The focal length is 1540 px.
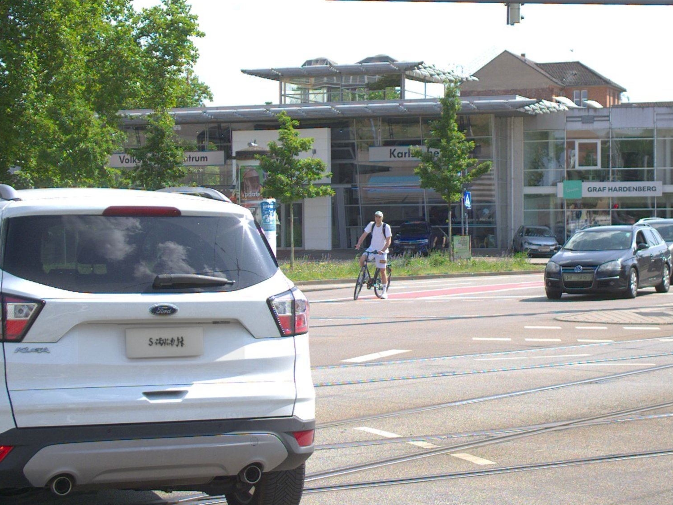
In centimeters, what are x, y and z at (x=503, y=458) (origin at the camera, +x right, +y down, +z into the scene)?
(107, 131, 989)

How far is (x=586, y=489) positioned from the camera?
28.4 ft

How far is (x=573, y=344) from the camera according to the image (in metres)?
19.1

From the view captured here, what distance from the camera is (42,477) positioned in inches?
242

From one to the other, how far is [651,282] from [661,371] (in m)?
14.7

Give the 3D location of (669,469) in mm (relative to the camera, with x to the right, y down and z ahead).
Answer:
(2017, 1303, 9337)

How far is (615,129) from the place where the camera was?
77363 mm

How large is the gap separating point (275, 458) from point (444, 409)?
6.26 metres

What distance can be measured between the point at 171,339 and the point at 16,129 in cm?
5407

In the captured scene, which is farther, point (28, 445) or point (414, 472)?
point (414, 472)

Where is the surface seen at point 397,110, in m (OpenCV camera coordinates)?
(3.00, -6.96, 75.95)

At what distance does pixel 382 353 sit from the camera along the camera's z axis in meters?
17.8

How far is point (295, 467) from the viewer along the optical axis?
6664 millimetres

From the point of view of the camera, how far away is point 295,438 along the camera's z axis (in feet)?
22.0

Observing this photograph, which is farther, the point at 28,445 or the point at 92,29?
the point at 92,29

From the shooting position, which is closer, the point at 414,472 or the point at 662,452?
the point at 414,472

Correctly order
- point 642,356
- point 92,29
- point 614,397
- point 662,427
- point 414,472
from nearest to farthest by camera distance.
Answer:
point 414,472, point 662,427, point 614,397, point 642,356, point 92,29

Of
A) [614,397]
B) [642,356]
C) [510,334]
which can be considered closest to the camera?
[614,397]

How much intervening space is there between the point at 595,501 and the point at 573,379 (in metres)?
6.48

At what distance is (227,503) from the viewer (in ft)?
23.2

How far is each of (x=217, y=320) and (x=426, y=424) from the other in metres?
5.40

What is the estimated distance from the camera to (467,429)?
37.3 ft

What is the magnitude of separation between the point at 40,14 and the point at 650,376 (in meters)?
37.6
